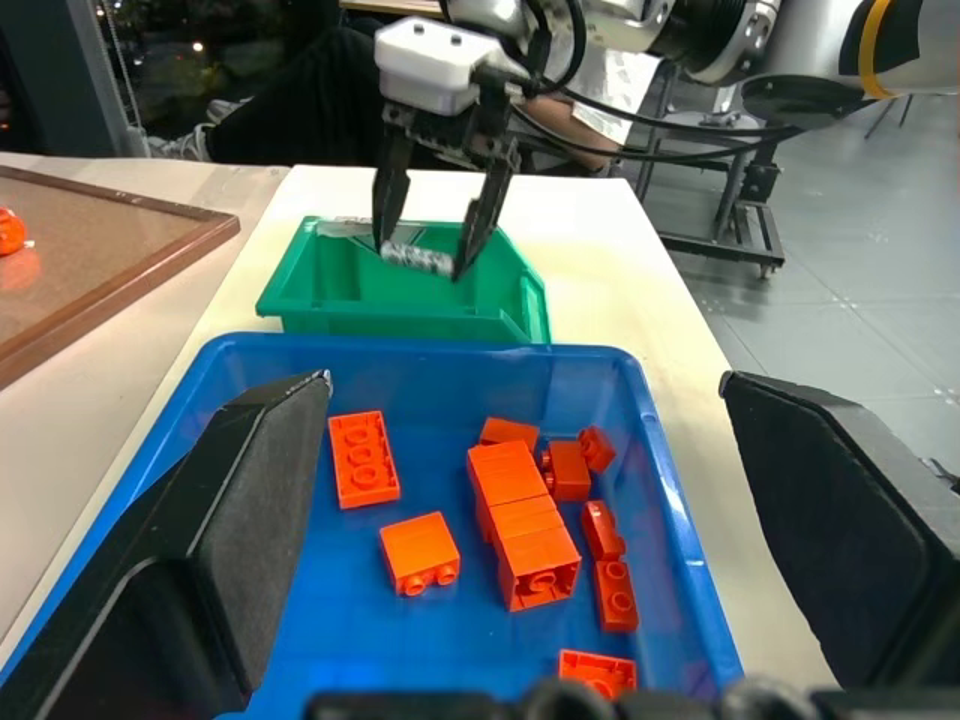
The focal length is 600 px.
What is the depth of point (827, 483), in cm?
7.2
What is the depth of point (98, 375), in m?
0.369
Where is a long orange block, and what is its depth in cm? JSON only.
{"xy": [365, 468], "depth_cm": 29.9}
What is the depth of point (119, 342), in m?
0.399
